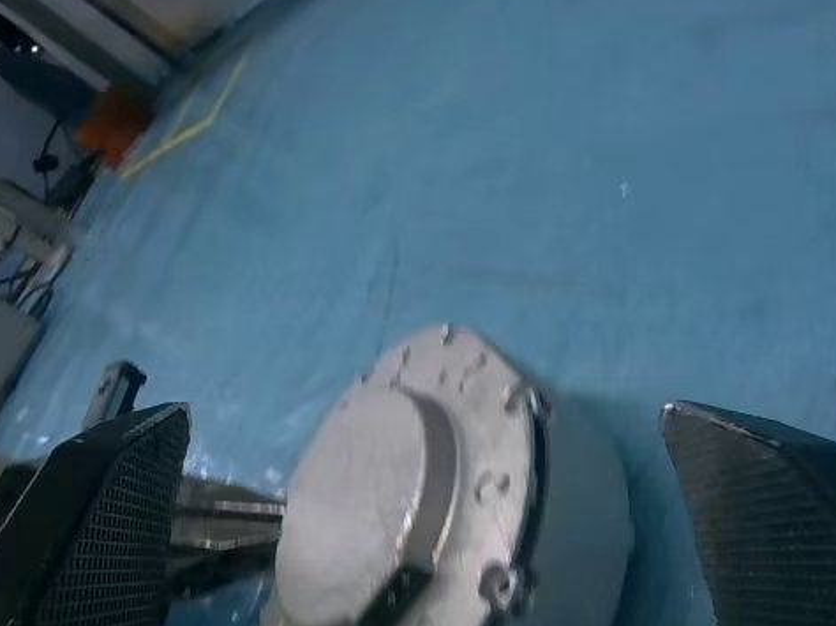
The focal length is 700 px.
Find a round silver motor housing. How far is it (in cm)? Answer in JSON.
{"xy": [454, 549], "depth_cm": 12.7}
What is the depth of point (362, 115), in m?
0.37
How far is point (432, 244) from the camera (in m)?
0.26
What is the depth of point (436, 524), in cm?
13.0
